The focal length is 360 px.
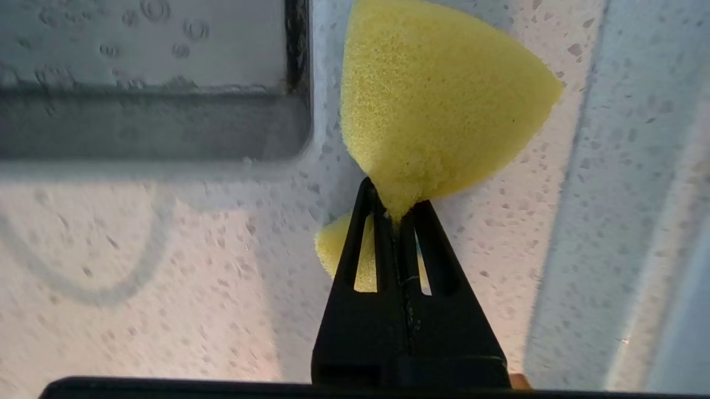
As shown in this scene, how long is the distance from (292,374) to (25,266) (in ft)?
0.401

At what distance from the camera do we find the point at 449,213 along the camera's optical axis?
0.150m

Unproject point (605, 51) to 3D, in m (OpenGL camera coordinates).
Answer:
(0.095, 0.057, -0.134)

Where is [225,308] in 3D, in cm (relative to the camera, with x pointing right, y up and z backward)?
(-5.8, -4.8, -15.8)

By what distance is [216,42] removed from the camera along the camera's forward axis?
13.8 centimetres

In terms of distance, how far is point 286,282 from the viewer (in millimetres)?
158

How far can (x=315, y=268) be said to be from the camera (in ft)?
0.519

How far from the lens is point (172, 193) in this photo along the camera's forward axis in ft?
0.476

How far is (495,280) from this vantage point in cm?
16.2

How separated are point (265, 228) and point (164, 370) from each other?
0.085 metres

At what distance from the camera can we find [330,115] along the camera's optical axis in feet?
0.476

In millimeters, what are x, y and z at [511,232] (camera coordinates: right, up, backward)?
(67, -14, -155)

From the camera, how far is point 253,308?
159 mm

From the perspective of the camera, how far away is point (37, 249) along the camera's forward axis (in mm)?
143

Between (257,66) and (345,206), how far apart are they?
6.7 centimetres

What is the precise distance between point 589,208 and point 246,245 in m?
0.140

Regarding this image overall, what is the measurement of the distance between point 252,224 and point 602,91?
14.9 cm

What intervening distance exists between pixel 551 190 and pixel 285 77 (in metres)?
0.120
